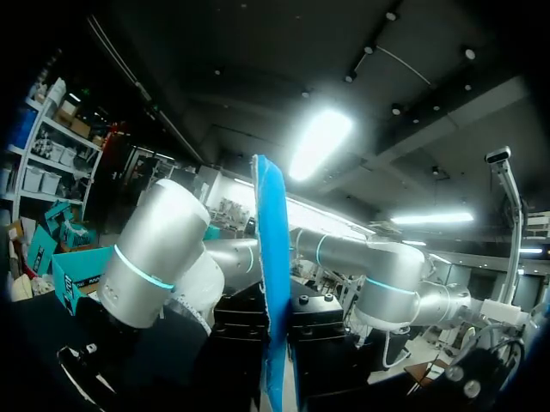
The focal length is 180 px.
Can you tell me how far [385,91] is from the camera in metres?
1.070

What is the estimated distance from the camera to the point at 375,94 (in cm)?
115.8

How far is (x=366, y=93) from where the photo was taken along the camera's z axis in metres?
1.197

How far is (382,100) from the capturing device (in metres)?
1.180

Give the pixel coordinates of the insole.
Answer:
(273, 275)
